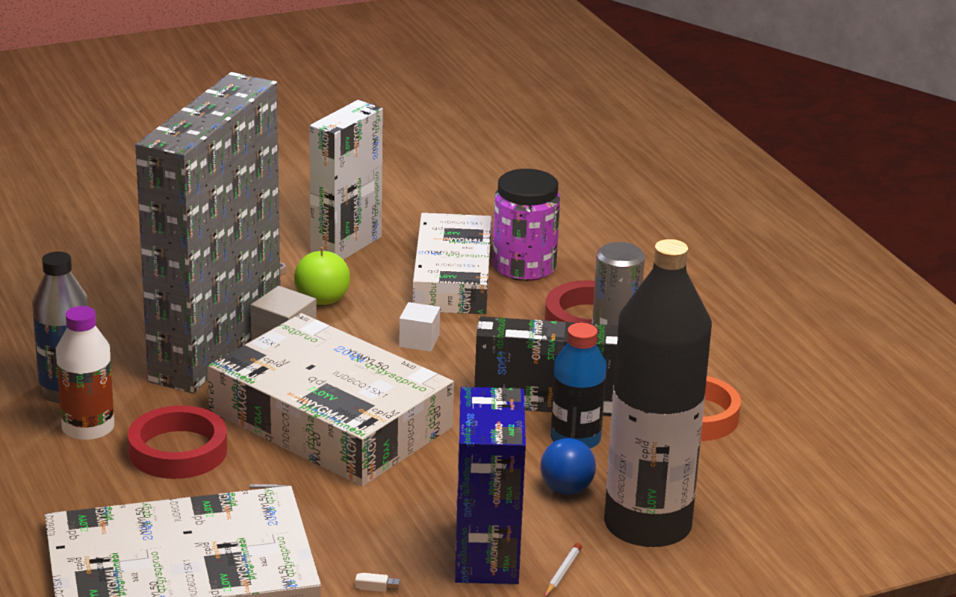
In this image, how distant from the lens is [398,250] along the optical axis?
263.6 centimetres

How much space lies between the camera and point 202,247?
7.475 feet

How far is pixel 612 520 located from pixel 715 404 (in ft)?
0.905

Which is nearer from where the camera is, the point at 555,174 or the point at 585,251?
the point at 585,251

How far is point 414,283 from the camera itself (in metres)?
2.489

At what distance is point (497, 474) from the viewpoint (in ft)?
6.557

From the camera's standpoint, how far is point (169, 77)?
120.52 inches

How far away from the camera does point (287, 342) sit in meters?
2.325

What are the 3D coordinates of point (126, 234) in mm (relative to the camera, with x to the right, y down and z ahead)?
(-431, -78, 2649)

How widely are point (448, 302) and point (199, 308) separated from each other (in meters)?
0.327

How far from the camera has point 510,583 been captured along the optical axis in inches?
81.14

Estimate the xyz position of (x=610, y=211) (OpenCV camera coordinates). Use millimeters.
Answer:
(168, -110, 2743)

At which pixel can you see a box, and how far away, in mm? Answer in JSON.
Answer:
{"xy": [331, 398], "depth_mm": 2230}

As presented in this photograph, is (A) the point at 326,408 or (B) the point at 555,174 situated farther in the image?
(B) the point at 555,174

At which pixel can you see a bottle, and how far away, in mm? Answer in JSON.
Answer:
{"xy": [579, 388], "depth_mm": 2228}

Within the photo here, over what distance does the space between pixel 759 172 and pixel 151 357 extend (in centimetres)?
91.9

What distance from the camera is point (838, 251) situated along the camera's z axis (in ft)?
8.757

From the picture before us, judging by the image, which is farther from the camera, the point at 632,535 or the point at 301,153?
the point at 301,153

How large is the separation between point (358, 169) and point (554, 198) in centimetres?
23.7
